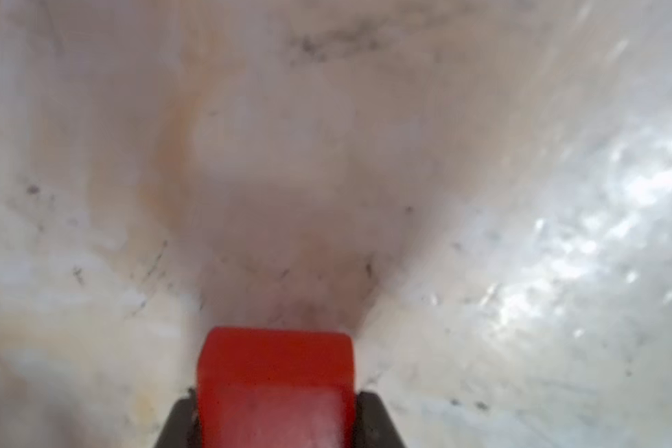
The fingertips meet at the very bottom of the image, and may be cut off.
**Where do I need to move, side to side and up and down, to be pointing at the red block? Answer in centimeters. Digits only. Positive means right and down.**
[0.0, -1.7]

